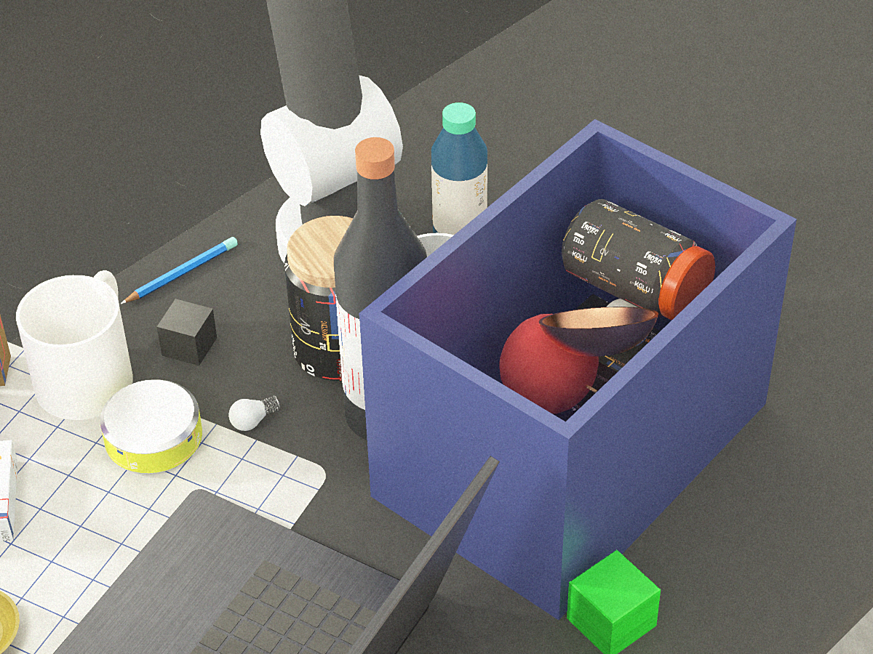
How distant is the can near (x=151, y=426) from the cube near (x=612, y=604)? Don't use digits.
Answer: forty-three centimetres
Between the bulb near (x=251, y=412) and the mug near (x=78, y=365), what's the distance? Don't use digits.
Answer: fifteen centimetres
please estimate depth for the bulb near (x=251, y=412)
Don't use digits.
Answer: one hundred sixty centimetres
